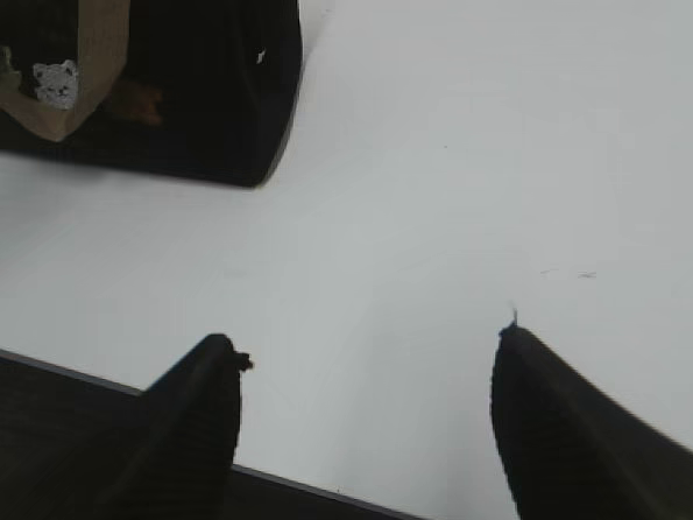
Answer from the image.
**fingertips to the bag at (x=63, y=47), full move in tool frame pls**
6.9 inches to the left; 1.8 inches up; 10.4 inches forward

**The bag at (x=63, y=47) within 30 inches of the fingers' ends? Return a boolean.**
True

